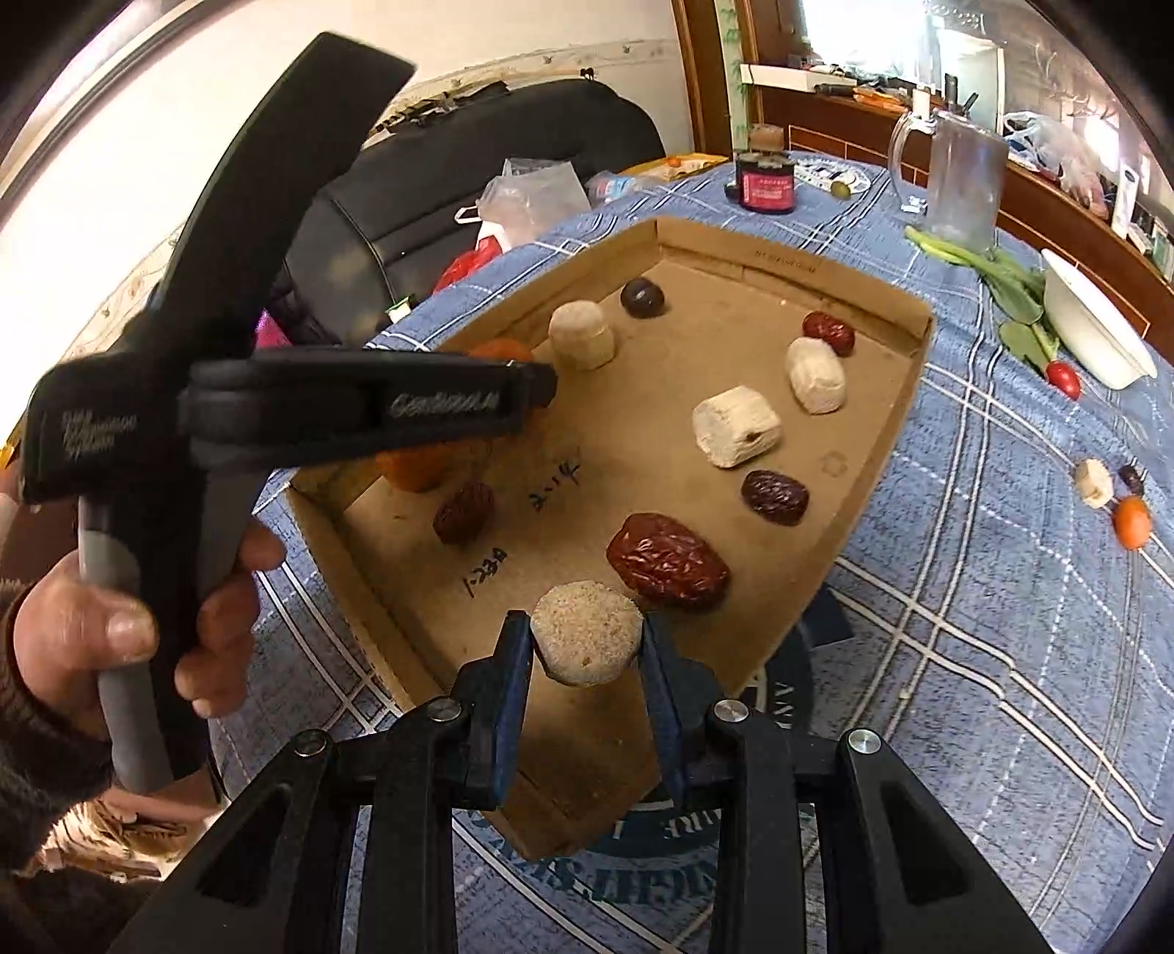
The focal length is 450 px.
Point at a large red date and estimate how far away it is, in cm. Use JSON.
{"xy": [666, 562], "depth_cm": 14.8}
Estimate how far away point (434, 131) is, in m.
0.757
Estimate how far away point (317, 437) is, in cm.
6.8
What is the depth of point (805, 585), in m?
0.131
